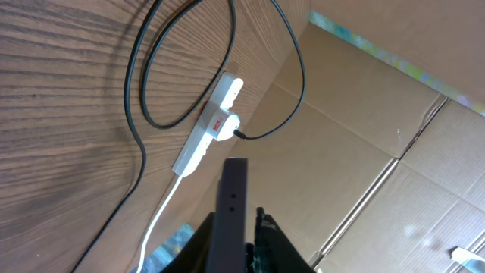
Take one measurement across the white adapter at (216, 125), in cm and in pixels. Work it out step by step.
Actual size: about 19.7 cm
Edge pixels: (191, 173), (241, 79)
Size in pixels = sqrt((241 - 191)^2 + (173 - 79)^2) = 106 px
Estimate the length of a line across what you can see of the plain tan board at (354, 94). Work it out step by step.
Actual size: about 20.3 cm
Edge pixels: (338, 121), (377, 59)
Size in pixels = sqrt((377 - 338)^2 + (121 - 59)^2) = 73 px
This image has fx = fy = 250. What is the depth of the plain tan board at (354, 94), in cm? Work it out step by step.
Distance = focal length * actual size / size in pixels = 250 * 20.3 / 73 = 69.5 cm
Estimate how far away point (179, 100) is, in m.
0.331
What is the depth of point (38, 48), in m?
0.145
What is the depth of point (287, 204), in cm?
79.8
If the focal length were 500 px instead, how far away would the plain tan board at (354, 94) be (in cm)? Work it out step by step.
Distance = focal length * actual size / size in pixels = 500 * 20.3 / 73 = 139.0 cm
